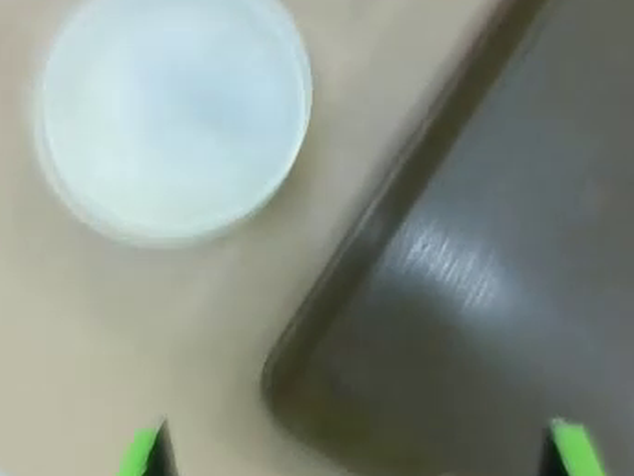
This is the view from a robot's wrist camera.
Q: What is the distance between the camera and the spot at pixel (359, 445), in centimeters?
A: 30.2 cm
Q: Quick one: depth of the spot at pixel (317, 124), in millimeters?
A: 306 mm
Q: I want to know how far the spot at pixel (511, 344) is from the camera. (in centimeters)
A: 30.7 cm
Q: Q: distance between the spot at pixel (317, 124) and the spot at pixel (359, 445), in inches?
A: 6.0 in
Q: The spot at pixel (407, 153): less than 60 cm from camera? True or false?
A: true
